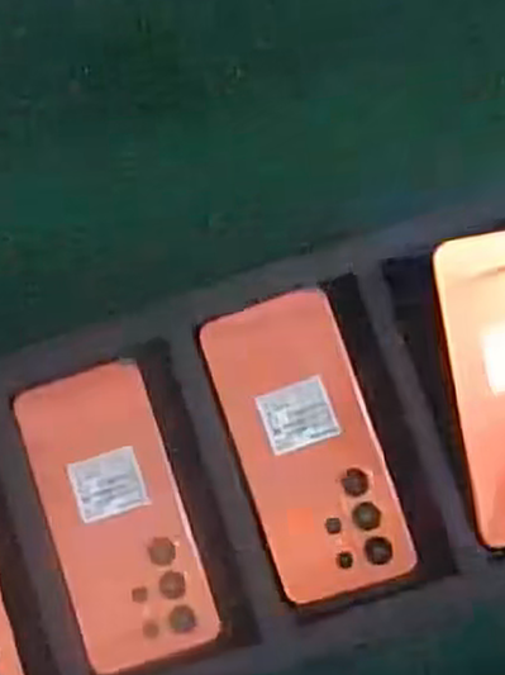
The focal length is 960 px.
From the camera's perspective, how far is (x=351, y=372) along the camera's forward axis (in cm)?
55.2

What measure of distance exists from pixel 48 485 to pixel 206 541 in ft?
0.32

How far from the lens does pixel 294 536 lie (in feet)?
1.80

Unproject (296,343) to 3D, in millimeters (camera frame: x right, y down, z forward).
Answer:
(25, 4, 553)

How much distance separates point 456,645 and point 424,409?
12.9 cm

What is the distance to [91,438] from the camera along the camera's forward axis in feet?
1.82

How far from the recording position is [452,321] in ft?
1.74

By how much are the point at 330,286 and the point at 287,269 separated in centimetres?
2.7

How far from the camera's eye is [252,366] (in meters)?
0.55

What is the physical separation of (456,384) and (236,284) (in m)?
0.14

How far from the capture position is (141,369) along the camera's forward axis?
555 millimetres

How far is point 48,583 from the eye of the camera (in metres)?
0.55

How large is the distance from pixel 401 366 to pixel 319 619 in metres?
0.15

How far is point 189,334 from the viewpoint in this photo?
55.3cm

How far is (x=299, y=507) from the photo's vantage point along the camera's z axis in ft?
1.80

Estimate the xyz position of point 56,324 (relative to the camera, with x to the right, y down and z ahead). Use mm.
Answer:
(-116, -7, 558)

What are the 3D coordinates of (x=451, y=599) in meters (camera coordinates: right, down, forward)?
(0.109, 0.144, 0.535)

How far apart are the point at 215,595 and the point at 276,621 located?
1.45 inches
